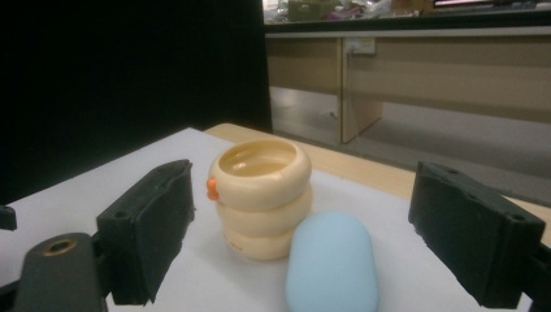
Along the viewing direction, how far away is the point at <485, 44>? Round it. Tell me briefly.
Answer: It's roughly 1.2 m from the lens.
By how much does the camera's distance to the point at <361, 202> exceed its distance to the point at <338, 232>? Round it. Tell me briefly.
Answer: About 0.1 m further away.
What's the distance to the point at <190, 112> from the camera position? Round it. Tell me briefly.
Answer: The depth is 1.4 m.
The point at <138, 248> and the point at <259, 64>: which one is nearer to the camera? Tell me briefly.
Answer: The point at <138, 248> is nearer the lens.
